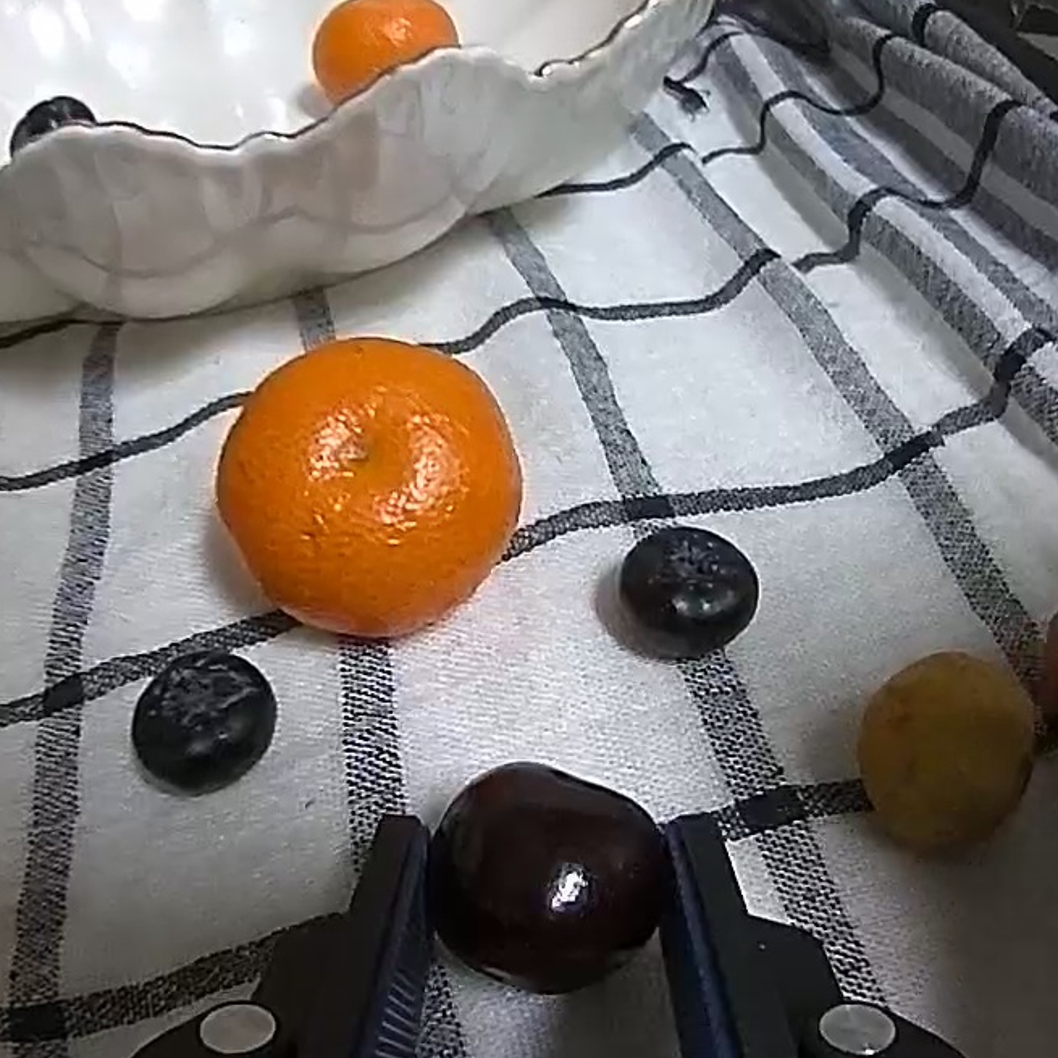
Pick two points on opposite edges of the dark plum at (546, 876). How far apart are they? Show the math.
Physical span ≈ 2.6 cm
Endpoints: (504, 983), (585, 781)
Span in pixels = √((585 - 504)² + (983 - 781)²) = 218 px
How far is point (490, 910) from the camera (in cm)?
10.8
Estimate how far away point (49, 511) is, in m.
0.179
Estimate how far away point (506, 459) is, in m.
0.151
